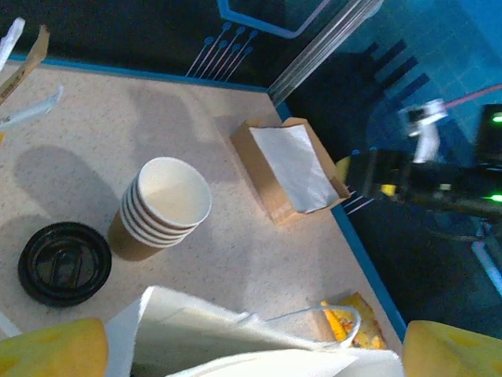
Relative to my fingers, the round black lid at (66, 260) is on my left.
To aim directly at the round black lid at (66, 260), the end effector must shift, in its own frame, down.
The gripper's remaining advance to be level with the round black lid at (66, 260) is 260mm.
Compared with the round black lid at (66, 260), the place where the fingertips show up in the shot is lower.
